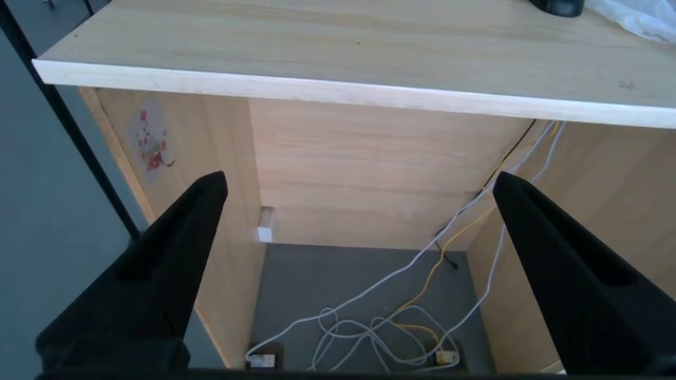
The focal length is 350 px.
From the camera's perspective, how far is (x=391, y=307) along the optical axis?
3.719 feet

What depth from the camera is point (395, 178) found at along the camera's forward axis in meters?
1.01

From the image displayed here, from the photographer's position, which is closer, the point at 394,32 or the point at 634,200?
the point at 394,32

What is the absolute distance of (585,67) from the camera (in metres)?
0.30

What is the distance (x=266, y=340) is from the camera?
100.5cm

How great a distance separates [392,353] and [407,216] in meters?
0.41

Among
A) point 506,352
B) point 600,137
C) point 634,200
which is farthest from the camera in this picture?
point 506,352

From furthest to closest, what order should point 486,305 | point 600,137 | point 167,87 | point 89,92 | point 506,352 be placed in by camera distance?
point 486,305 > point 506,352 > point 600,137 > point 89,92 > point 167,87

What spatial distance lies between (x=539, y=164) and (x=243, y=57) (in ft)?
2.81

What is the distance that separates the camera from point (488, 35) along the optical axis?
13.00 inches

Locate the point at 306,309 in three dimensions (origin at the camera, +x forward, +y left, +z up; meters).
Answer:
(1.109, 0.099, -0.363)

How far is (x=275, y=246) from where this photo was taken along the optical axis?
1.24 meters

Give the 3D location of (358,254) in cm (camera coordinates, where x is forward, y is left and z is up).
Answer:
(123.9, -7.1, -21.2)

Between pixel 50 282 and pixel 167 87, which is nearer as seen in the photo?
pixel 167 87

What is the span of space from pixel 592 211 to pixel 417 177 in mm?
418

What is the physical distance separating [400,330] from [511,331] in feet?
1.03

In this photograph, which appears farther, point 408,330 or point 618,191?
point 408,330

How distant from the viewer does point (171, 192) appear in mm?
430

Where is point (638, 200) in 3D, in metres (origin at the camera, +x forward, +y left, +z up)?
(0.635, -0.542, -0.010)

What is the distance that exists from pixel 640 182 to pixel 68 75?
0.83 meters

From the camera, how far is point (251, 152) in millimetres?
897

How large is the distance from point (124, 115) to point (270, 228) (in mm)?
764

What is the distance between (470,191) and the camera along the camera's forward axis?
41.36 inches
